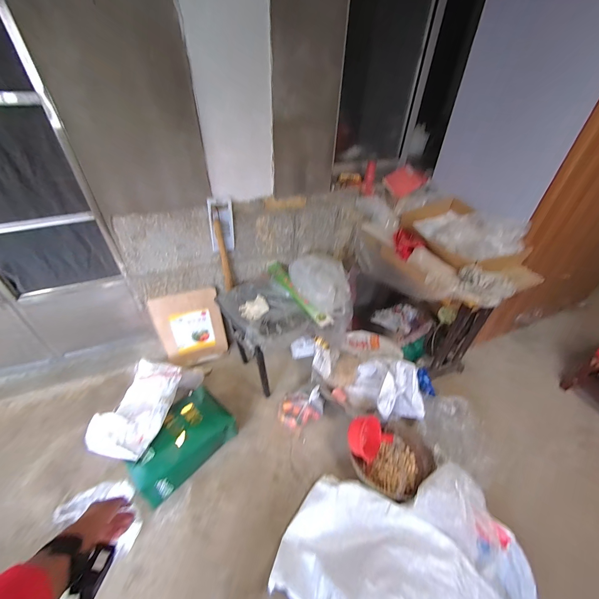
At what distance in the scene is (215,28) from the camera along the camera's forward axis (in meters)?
0.900

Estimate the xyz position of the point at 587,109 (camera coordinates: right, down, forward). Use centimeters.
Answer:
(103.5, -68.3, 98.5)

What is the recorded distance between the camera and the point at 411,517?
3.478 feet

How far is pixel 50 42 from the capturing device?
0.810m

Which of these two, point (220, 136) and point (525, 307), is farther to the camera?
point (525, 307)

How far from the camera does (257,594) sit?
37.81 inches

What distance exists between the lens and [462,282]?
110.3cm

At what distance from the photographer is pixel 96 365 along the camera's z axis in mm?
1542

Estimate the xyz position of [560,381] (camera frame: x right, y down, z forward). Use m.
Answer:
(1.593, 0.500, 1.673)

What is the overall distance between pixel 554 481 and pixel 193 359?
1.861 m

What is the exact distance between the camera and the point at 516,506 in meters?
1.255

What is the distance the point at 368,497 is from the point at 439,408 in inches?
22.09

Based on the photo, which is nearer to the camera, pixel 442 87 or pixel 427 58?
pixel 427 58

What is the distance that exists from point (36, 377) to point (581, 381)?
118.28 inches

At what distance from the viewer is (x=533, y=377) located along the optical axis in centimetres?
181.8

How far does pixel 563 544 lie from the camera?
1108mm

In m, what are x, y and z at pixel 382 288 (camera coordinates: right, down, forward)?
(0.606, -0.083, 1.991)

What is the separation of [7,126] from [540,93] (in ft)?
6.475

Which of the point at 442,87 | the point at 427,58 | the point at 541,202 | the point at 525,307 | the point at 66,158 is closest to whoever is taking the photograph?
the point at 66,158

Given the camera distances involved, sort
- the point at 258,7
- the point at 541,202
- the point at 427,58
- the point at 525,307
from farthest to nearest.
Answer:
the point at 525,307 > the point at 427,58 > the point at 541,202 > the point at 258,7

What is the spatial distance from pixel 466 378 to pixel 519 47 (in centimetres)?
160.3

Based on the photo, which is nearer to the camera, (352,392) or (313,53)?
(313,53)

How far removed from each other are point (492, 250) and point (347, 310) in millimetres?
659
